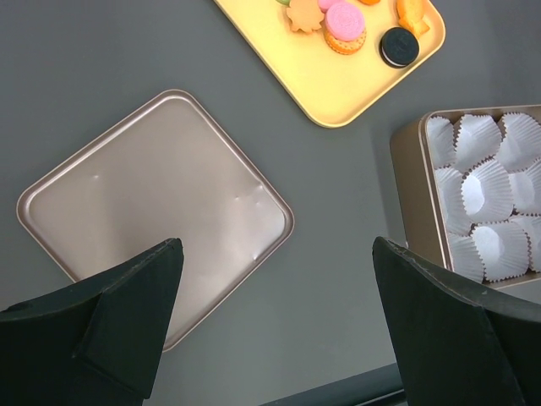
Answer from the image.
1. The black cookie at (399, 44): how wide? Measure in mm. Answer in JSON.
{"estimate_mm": 44}
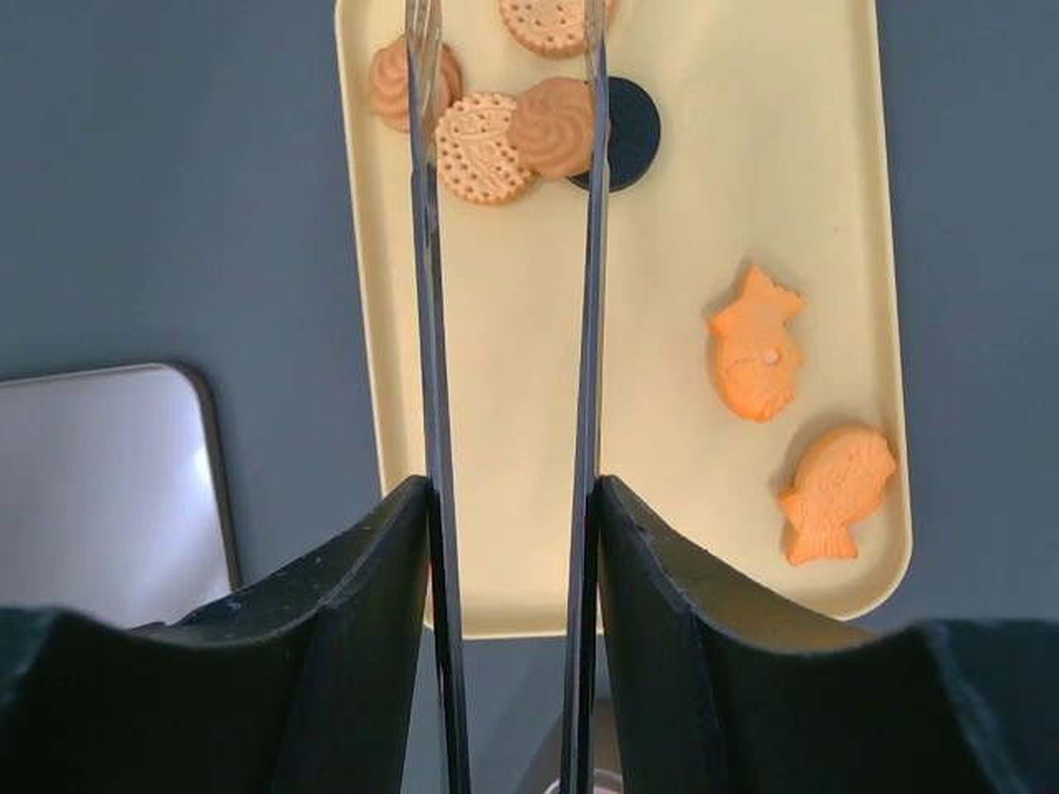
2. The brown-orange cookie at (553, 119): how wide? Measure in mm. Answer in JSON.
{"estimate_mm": 35}
